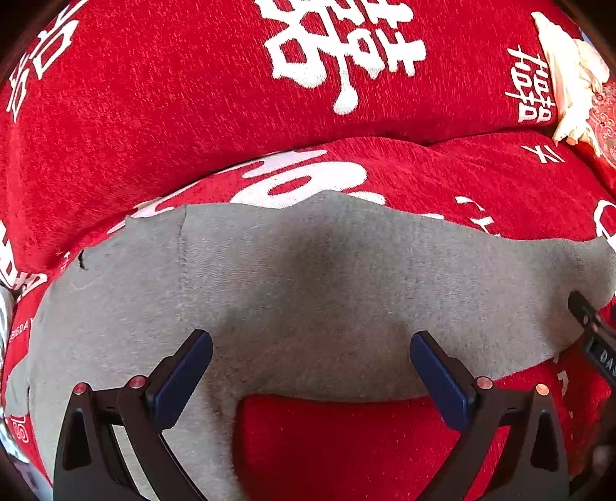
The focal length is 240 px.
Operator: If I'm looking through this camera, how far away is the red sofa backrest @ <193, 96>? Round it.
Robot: 17 cm
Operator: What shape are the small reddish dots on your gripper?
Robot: Small and round
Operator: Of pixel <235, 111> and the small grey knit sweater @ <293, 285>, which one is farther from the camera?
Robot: Pixel <235, 111>
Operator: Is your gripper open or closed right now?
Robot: Your gripper is open.
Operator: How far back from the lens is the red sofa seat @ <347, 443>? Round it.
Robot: 10 cm
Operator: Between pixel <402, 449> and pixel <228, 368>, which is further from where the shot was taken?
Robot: Pixel <228, 368>
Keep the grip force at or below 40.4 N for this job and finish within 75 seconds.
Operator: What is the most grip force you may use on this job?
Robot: The most grip force allowed is 40.4 N.
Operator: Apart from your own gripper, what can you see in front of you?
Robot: Grey garment, red sofa with white characters, pale peach cloth
